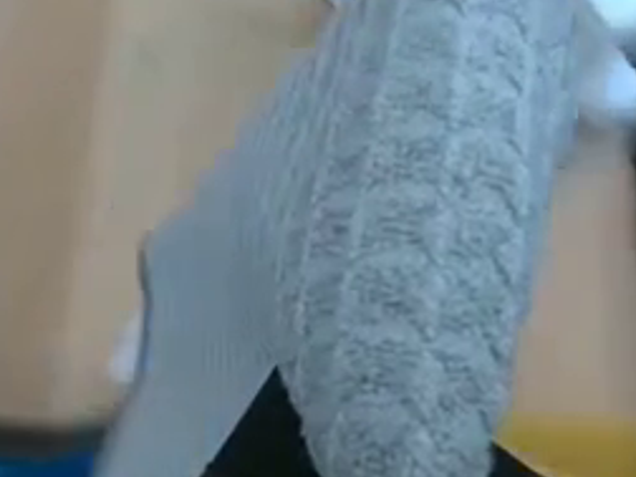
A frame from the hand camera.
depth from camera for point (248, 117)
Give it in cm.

43.5cm

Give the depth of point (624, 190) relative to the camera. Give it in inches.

18.8in

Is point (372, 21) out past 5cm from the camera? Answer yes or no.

Yes

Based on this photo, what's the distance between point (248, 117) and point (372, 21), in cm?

34.5cm

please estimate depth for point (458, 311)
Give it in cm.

7.8cm

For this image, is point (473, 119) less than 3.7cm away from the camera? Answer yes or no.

No

